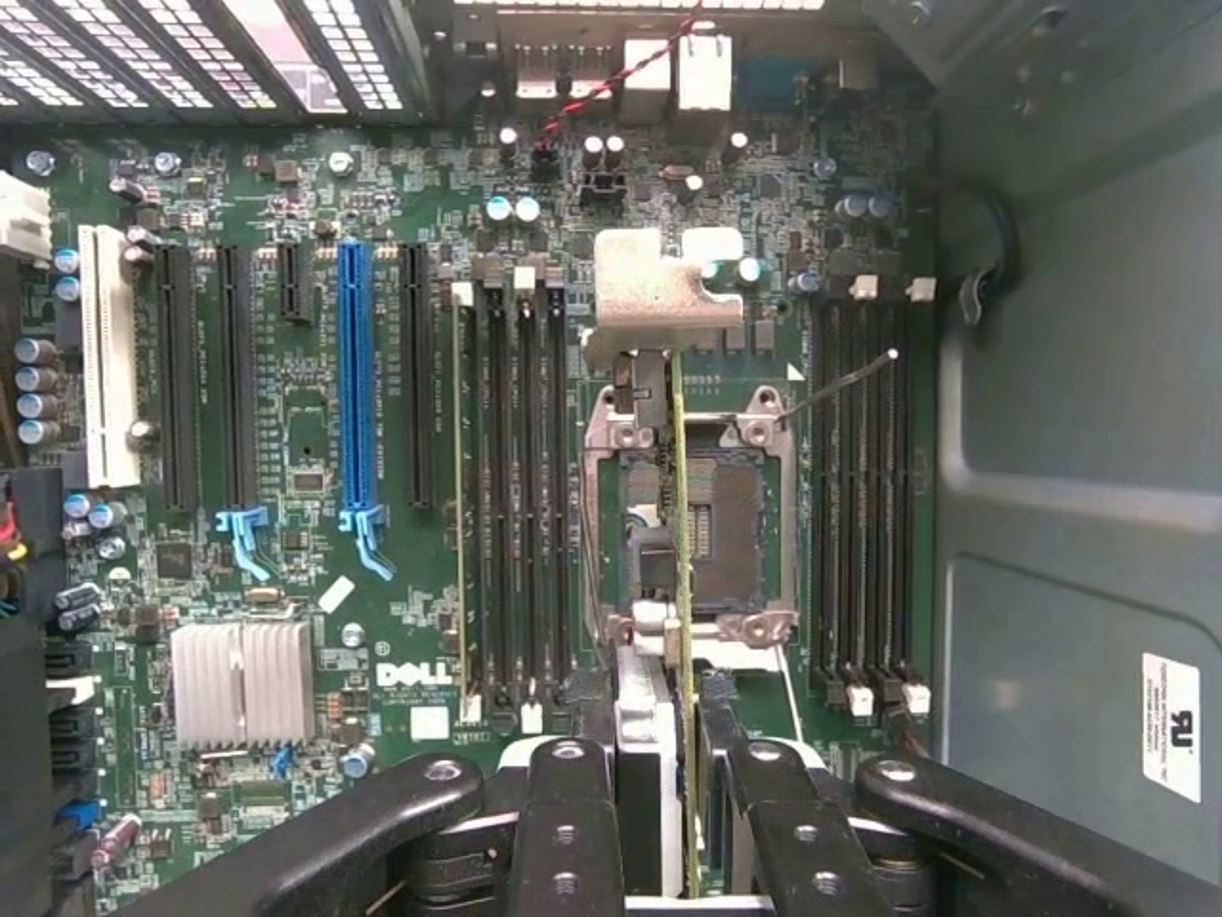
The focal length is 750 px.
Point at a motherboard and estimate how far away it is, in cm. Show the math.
Position in the image: (363, 495)
Edge pixels: (63, 522), (930, 469)
Size in pixels = √((930 - 63)² + (522 - 469)²) = 869 px
Real size ≈ 30.7 cm
Distance from the camera = focal length × real size / size in pixels = 750 × 30.7 / 869 = 26.5 cm
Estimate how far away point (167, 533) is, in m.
0.26
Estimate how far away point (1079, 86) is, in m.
0.20
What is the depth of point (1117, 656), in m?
0.19
